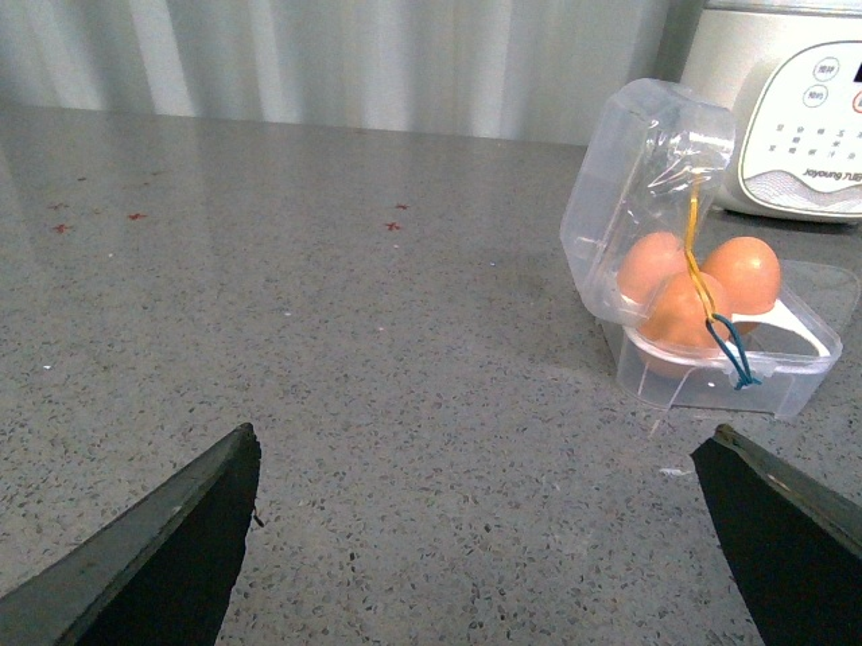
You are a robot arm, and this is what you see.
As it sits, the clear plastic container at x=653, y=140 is 14 cm tall.
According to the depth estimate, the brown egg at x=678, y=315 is 25 cm from the camera.
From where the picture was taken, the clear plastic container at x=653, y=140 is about 22 cm away.
